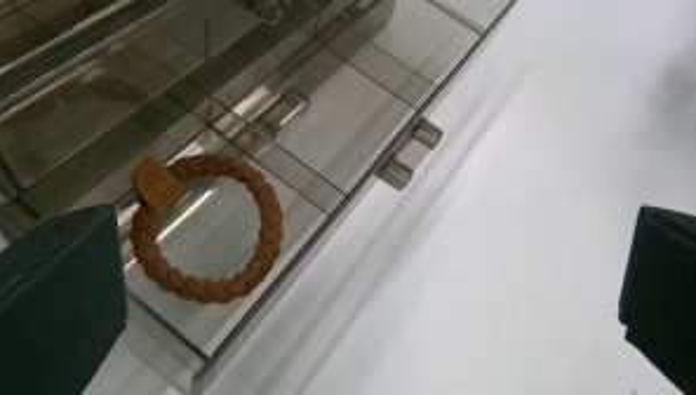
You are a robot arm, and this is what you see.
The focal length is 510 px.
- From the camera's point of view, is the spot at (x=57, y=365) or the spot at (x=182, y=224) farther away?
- The spot at (x=182, y=224)
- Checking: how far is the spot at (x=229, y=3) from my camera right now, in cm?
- About 16.1 centimetres
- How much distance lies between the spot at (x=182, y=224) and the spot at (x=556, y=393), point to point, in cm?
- About 17.1 centimetres
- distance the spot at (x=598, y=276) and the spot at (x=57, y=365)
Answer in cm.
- About 24.0 centimetres
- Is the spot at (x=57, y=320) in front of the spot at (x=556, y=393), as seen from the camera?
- Yes
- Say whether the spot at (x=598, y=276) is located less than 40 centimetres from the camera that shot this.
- Yes
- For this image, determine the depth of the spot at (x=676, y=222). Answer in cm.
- About 8.1 centimetres
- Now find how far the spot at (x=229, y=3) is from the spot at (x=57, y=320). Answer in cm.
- About 12.3 centimetres
